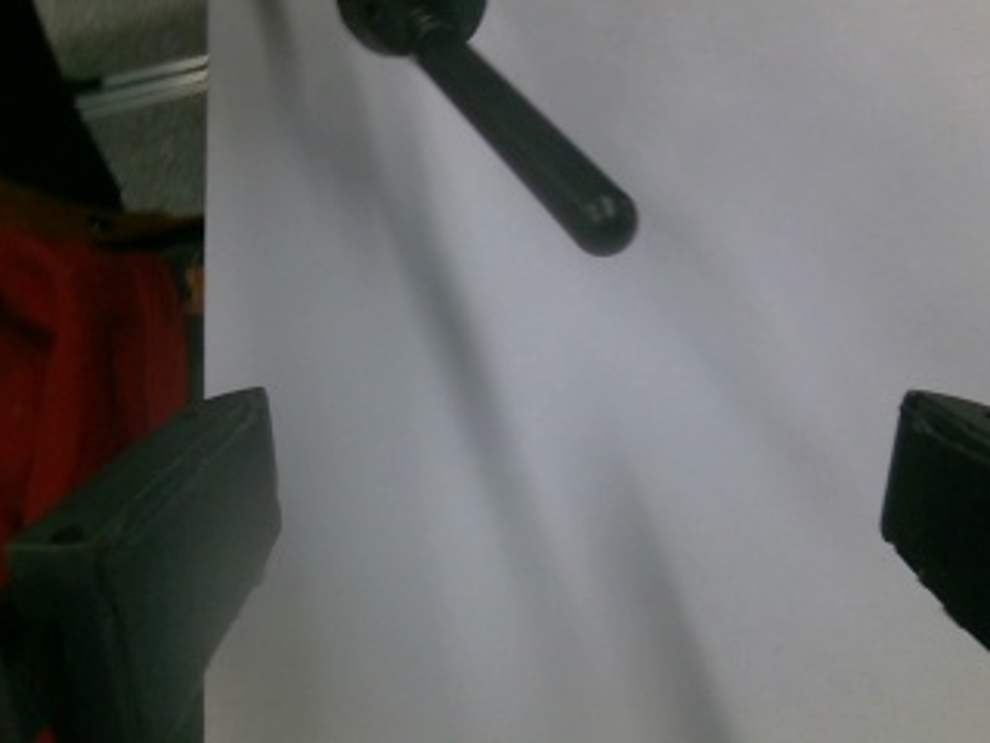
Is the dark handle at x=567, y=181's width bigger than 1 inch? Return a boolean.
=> False
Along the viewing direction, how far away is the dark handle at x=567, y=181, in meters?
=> 0.114 meters
